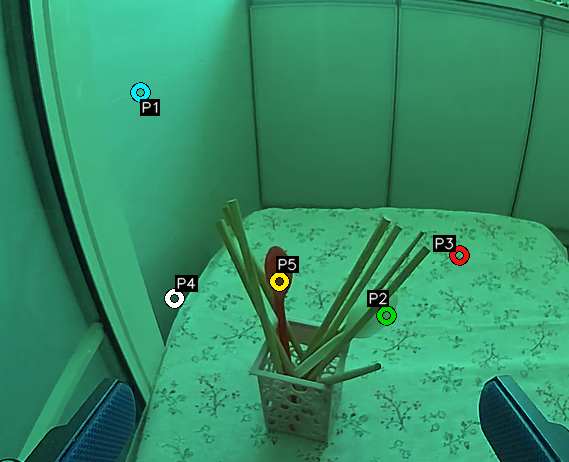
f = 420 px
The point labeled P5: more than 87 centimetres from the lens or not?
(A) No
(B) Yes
A
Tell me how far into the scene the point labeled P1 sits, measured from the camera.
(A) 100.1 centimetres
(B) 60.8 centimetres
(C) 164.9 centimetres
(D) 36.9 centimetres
B
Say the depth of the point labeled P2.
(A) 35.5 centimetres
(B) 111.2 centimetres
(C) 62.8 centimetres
A
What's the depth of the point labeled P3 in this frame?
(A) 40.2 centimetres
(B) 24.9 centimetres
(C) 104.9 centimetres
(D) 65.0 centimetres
D
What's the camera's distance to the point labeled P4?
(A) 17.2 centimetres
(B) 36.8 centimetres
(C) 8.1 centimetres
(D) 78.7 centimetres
D
